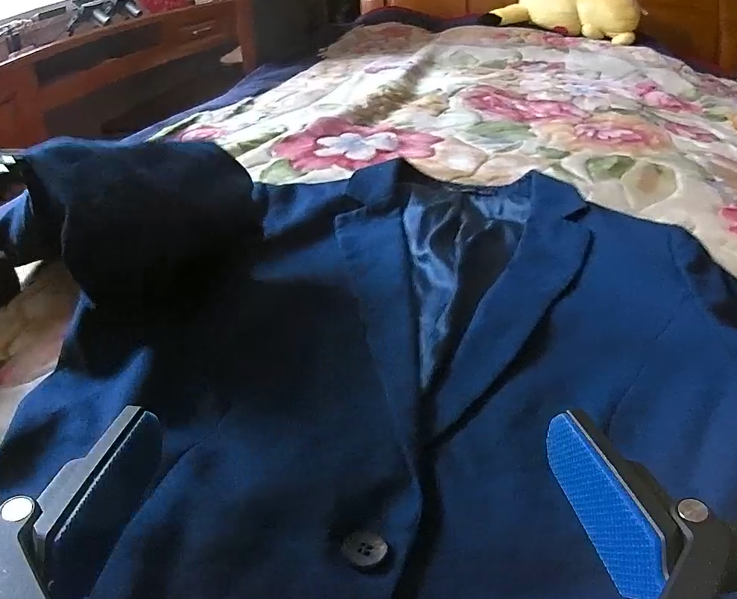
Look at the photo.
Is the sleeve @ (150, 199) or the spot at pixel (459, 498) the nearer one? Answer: The spot at pixel (459, 498).
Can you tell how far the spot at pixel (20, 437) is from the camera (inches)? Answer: 9.5 inches.
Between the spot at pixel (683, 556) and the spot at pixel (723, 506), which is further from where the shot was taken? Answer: The spot at pixel (723, 506).
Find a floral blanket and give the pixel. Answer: (583, 109)
